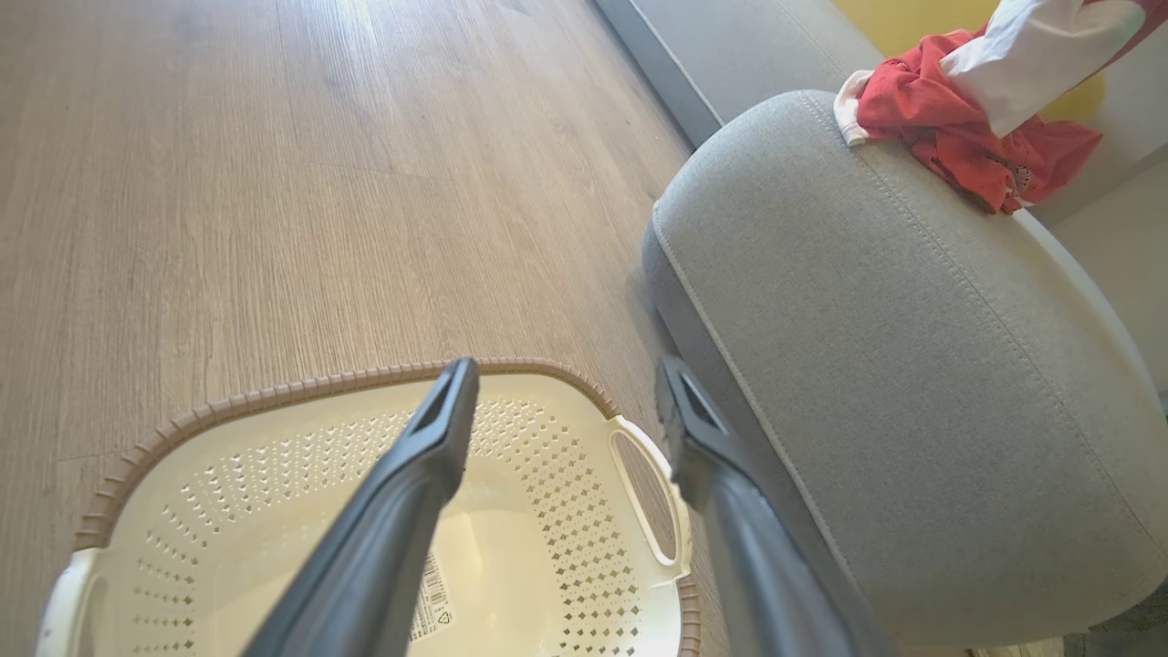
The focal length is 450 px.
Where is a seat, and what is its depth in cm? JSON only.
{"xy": [912, 365], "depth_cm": 37.3}
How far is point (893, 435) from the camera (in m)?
0.384
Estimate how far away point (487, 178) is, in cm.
65.9
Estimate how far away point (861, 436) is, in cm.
40.3
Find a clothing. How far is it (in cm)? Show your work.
Position in the image: (958, 137)
Edges: (897, 56), (1050, 195)
Apparent span = √((1050 − 897)² + (195 − 56)²) = 207 px
Real span ≈ 20.0 cm
Depth = focal length × real span / apparent span = 450 × 20.0 / 207 = 43.5 cm
